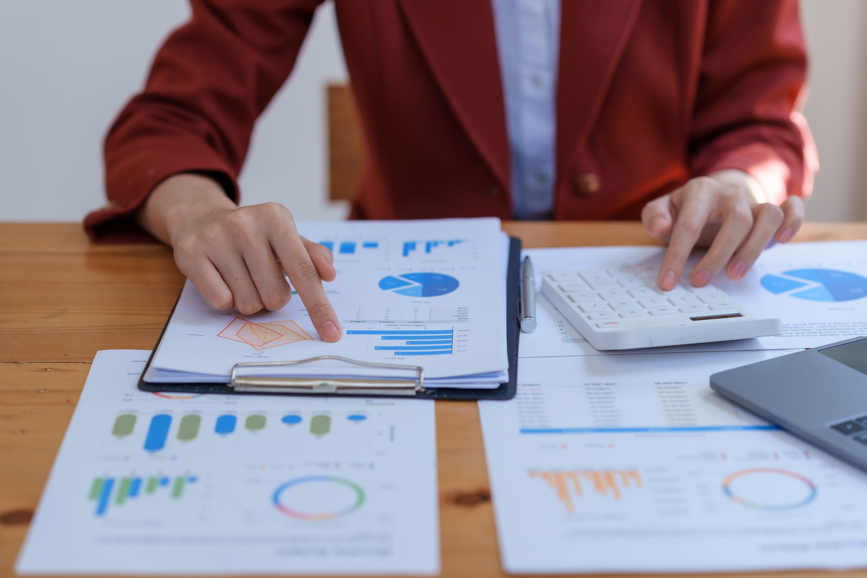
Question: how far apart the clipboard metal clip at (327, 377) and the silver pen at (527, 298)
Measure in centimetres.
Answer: Roughly 17.6 centimetres in a straight line.

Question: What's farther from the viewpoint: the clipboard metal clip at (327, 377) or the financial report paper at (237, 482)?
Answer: That would be the clipboard metal clip.

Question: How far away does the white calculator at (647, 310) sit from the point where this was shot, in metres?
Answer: Roughly 0.638 metres.

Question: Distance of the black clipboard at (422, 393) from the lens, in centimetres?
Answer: It's about 57.3 centimetres away.

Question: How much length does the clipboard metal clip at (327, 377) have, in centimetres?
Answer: Probably 11.6 centimetres.

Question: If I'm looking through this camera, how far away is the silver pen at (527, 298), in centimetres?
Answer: Looks like 68.2 centimetres.

